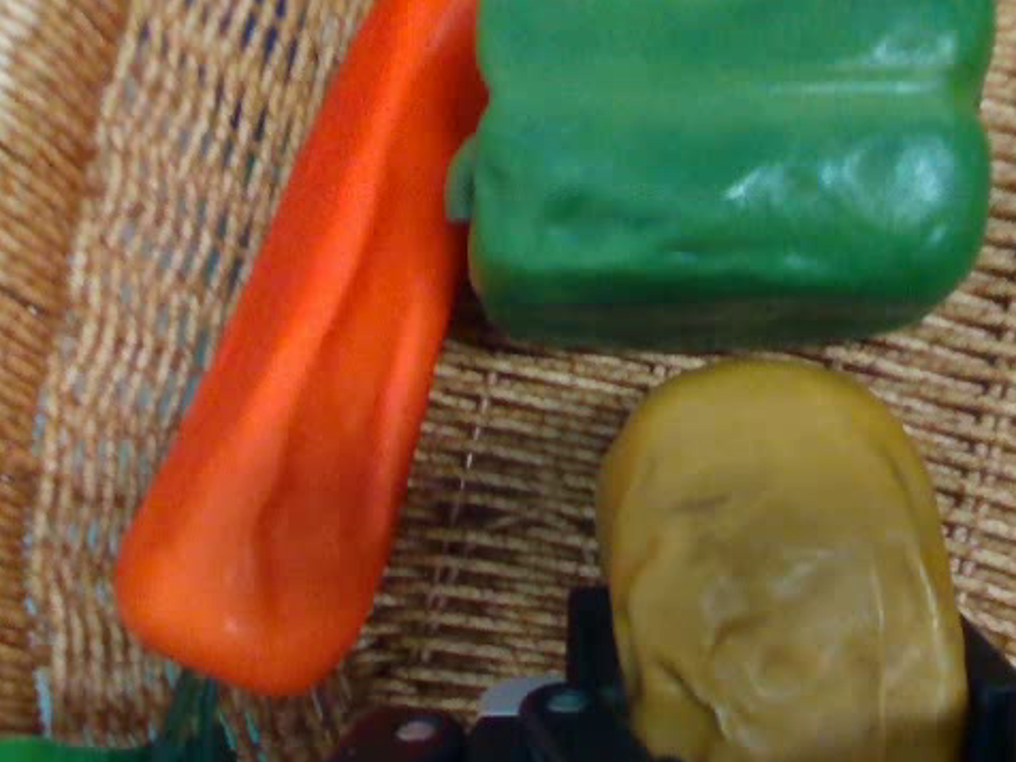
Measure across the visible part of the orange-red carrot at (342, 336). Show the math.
Real size ≈ 3.6 cm
Edge pixels: (242, 291), (432, 377)
Size in the image = √((432 - 242)² + (377 - 291)²) = 209 px
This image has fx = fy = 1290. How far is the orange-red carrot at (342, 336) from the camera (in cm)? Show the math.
Distance = focal length · real size / size in the image = 1290 · 3.6 / 209 = 22.2 cm
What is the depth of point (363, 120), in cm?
22.2
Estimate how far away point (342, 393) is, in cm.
21.5
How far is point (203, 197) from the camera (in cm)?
24.2
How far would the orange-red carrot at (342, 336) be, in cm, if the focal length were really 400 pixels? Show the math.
Distance = focal length · real size / size in the image = 400 · 3.6 / 209 = 6.9 cm
